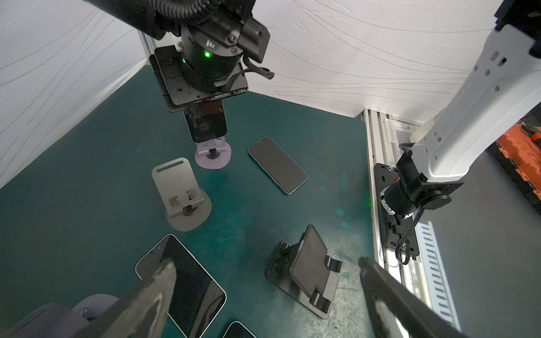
Check whether the black stand @ (303,270) sits less than 10 cm away from the jaw tips. Answer: Nope
Would a 60 cm advance of the TCP along its approach vector fall short of the phone @ (273,160)? Answer: Nope
From the jaws, how far left or right is the grey round-foot metal stand @ (184,223)? Answer: 15.5 cm to the left
What advance is still needed to bring the fingertips level with the grey round-foot metal stand @ (184,223)? Answer: 20.9 cm
Tell me the sideways distance I'd have to cover to line up with the phone @ (273,160). Answer: 1.4 cm to the right
